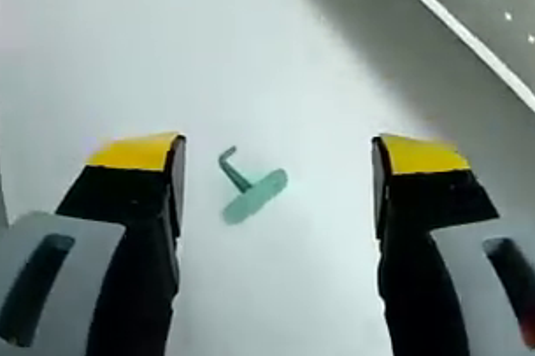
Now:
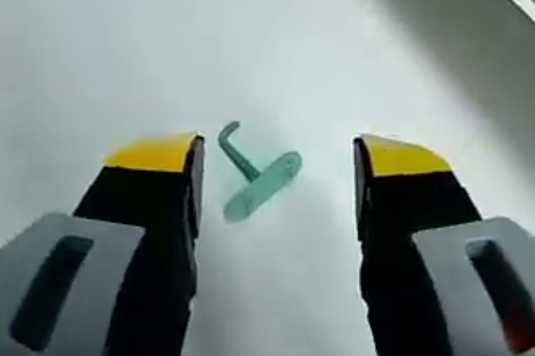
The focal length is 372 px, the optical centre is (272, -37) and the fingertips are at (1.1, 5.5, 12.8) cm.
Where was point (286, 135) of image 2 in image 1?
[275, 157]
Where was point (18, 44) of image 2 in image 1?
[40, 77]
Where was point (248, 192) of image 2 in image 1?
[240, 201]
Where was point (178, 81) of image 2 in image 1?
[183, 112]
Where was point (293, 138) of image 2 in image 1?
[281, 159]
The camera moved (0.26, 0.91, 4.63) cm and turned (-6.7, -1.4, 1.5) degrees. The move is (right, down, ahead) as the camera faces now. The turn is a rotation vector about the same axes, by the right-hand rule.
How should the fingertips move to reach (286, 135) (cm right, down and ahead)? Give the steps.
Match in image 1: (275, 157)
Lens distortion: too large to triangulate
Estimated depth ~ 17.5 cm
Right of the camera ~ 0.7 cm
Down from the camera ~ 8.8 cm
Offset = (right, down, depth) - fingertips = (0.7, 8.8, 17.5) - (1.1, 5.5, 12.8) = (-0.4, 3.3, 4.7) cm
If I closed now, would that point be between the fingertips? no
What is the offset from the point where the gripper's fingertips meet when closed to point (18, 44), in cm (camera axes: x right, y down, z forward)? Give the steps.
Match in image 1: (40, 77)
Lens distortion: too large to triangulate
Estimated depth ~ 22.0 cm
Right of the camera ~ -18.6 cm
Down from the camera ~ 5.9 cm
Offset = (right, down, depth) - fingertips = (-18.6, 5.9, 22.0) - (1.1, 5.5, 12.8) = (-19.7, 0.4, 9.2) cm
If I closed now, would that point be between the fingertips? no
